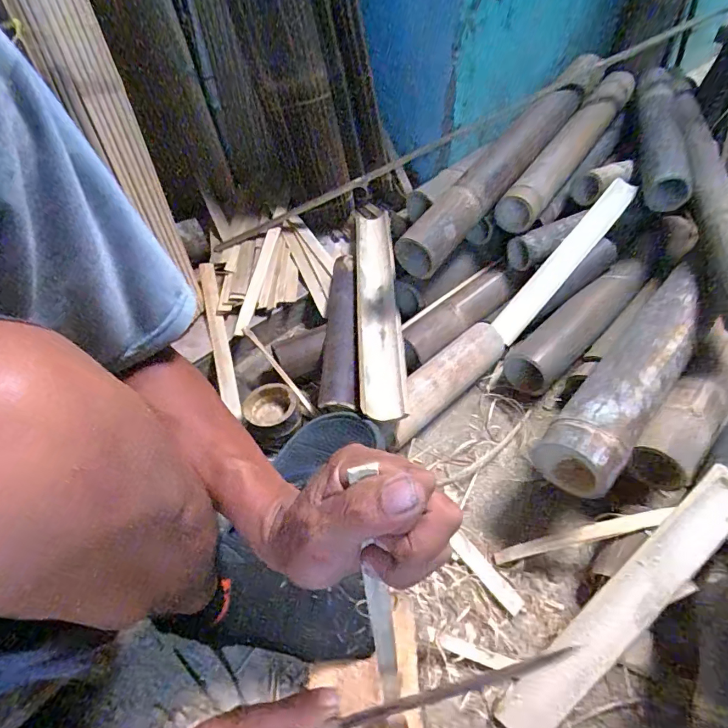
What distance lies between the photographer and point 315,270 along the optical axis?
30.64 inches

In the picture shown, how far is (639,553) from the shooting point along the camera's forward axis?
0.461m

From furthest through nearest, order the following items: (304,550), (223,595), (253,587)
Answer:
(253,587) → (223,595) → (304,550)

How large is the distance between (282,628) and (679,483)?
45.7 centimetres

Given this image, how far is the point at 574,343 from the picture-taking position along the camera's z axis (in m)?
0.709

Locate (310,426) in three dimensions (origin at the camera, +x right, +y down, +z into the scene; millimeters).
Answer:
(-73, 85, 593)

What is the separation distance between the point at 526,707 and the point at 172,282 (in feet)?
1.698

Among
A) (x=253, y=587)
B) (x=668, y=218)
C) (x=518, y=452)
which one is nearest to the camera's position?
(x=253, y=587)

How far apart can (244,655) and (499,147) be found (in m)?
1.126

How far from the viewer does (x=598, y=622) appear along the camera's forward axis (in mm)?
446

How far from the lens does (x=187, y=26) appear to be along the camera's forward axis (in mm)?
747

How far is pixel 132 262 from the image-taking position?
0.284 m

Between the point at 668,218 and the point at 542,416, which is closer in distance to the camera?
the point at 542,416

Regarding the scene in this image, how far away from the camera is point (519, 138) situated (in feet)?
3.265

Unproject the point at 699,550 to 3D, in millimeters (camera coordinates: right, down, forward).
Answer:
(348, 193, 452)

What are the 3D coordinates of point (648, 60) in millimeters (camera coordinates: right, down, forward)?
(574, -612, 879)

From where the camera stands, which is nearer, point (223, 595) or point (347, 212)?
point (223, 595)

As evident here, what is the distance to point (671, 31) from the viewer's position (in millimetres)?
798

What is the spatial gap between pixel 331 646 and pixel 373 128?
2.555ft

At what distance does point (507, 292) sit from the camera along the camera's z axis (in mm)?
754

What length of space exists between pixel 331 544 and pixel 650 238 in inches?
32.58

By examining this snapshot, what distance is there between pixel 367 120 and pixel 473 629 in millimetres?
781

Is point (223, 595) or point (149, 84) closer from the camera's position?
point (223, 595)
